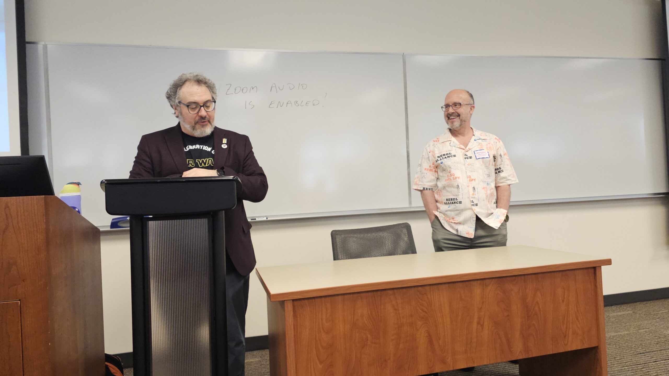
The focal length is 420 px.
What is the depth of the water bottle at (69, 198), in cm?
163.8
